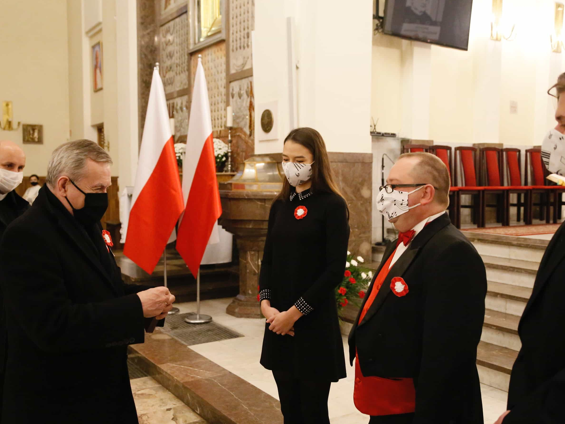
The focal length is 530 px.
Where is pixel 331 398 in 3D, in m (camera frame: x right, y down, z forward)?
(0.30, 1.15, 3.29)

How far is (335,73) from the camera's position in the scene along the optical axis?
5667 mm

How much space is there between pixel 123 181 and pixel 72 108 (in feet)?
13.8

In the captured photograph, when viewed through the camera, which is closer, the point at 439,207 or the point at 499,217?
the point at 439,207

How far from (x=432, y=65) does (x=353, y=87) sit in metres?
2.44

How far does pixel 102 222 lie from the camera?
10799mm

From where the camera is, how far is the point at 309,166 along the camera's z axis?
7.79 ft

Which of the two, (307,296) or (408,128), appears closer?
(307,296)

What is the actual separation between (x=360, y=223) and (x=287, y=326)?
3.80 meters

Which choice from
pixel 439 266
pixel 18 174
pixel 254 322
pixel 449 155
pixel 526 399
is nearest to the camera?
pixel 526 399

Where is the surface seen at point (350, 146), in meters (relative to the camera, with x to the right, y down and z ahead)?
(0.74, -0.72, 5.82)

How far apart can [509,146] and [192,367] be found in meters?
6.56

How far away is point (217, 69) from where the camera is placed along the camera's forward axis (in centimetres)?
791

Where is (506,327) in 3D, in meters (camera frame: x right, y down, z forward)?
(1.60, 0.82, 3.81)

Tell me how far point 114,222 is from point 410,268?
28.1ft

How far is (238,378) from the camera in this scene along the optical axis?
3.53m

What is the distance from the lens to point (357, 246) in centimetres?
592

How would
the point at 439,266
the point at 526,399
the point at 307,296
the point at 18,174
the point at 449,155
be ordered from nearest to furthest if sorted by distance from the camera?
the point at 526,399, the point at 439,266, the point at 307,296, the point at 18,174, the point at 449,155

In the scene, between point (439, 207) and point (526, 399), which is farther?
point (439, 207)

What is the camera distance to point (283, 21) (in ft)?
18.8

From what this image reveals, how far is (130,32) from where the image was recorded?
958 cm

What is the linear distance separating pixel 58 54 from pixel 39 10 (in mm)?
1045

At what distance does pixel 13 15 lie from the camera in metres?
12.4
